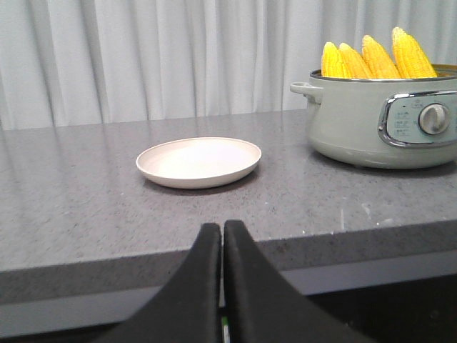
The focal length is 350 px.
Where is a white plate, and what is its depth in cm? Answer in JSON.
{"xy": [203, 162], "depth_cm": 58.7}
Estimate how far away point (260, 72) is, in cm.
94.8
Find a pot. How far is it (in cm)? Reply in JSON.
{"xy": [389, 123], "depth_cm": 46.9}
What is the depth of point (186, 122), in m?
0.91
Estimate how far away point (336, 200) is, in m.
0.45
